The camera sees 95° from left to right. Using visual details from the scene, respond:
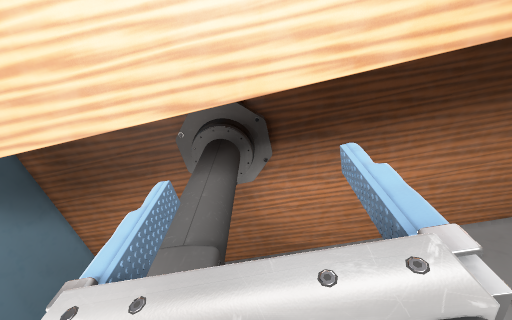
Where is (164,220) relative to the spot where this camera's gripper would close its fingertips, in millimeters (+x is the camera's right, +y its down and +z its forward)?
(-53, 25, -16)

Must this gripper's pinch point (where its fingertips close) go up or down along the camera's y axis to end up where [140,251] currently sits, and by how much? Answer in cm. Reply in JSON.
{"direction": "down", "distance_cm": 3.4}

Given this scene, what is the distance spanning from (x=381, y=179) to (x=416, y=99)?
1235 millimetres

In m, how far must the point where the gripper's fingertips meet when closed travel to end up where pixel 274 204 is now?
1.25

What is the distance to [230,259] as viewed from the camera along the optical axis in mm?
1592

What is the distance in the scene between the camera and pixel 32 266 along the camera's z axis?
1214 millimetres

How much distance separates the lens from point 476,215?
4.587 feet

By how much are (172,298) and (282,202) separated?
4.377ft

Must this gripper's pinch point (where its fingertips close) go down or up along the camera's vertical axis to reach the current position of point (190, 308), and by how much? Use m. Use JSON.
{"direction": "down", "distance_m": 0.026}

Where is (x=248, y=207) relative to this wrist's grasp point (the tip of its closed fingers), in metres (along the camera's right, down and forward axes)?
(-0.043, 0.270, 1.233)

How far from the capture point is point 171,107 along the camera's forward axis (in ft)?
1.21

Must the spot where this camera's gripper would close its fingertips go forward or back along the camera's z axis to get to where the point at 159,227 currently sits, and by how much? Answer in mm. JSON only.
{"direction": "back", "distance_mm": 21}

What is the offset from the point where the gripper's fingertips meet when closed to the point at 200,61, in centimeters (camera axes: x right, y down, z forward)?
(-7.9, -15.1, 18.2)

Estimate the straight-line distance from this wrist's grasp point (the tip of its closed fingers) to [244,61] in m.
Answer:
0.24

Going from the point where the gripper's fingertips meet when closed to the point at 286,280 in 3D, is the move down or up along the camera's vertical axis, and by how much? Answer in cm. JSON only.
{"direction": "down", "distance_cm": 2.0}

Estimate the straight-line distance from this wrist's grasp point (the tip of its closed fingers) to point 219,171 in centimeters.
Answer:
65.5

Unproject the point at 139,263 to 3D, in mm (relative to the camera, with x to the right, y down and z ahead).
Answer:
(-55, 49, 111)

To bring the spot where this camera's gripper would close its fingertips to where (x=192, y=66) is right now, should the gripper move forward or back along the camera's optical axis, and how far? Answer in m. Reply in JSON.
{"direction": "forward", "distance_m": 0.185}

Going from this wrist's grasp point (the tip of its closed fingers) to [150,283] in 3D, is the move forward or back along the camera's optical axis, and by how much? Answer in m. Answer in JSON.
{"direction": "back", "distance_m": 0.086}

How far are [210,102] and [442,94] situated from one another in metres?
1.19
